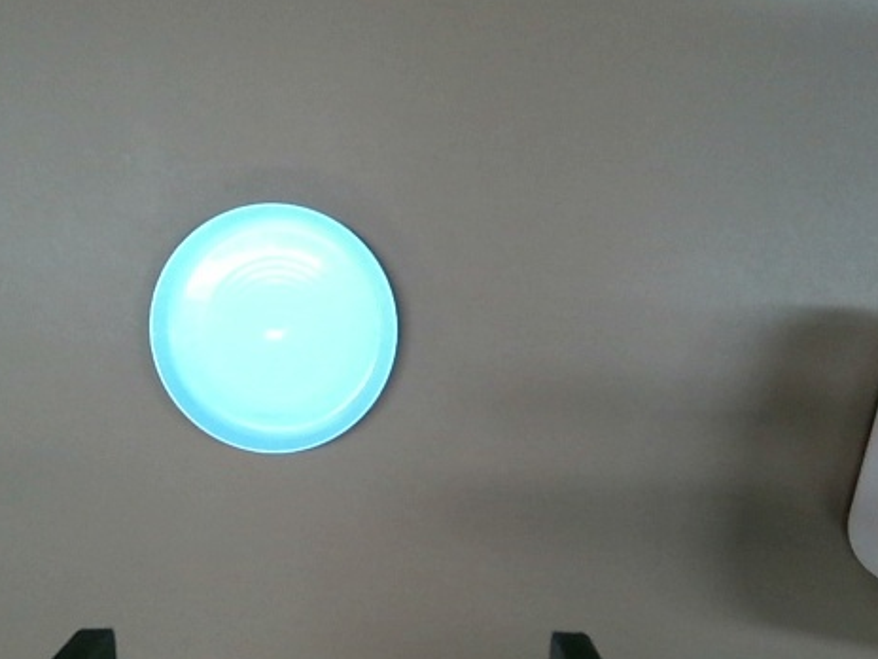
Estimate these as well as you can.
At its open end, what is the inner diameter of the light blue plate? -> 17.1 centimeters
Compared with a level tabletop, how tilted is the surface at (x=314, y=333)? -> 2 degrees
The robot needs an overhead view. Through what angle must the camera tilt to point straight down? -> 3 degrees
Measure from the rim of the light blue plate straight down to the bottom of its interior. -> 1.0 centimeters
